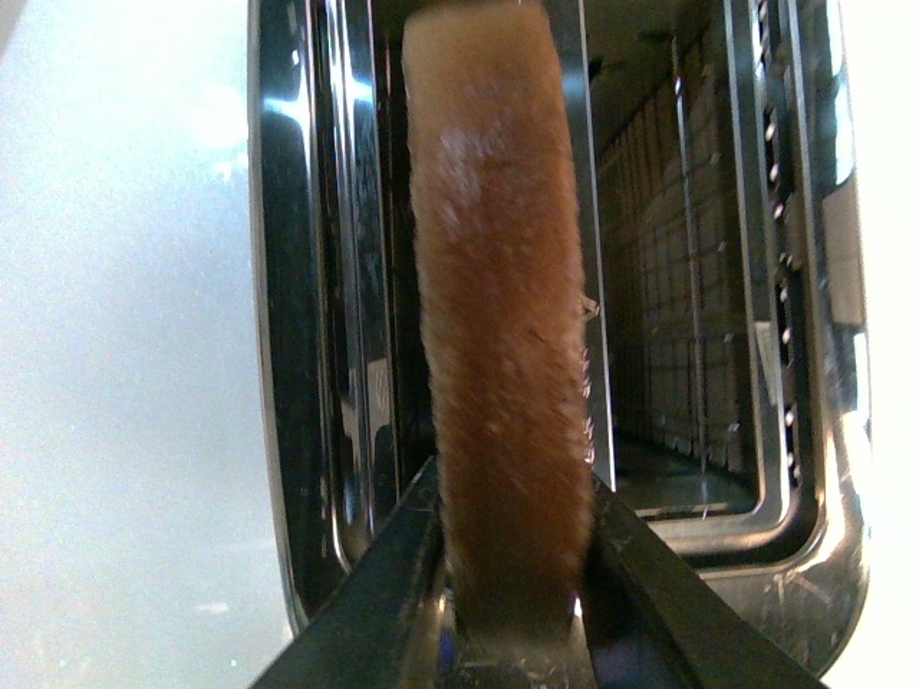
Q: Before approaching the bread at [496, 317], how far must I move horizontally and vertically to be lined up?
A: Left 3 millimeters; up 38 millimeters.
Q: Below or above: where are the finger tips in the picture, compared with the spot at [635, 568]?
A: Above.
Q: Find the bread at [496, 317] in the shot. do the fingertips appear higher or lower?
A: Lower.
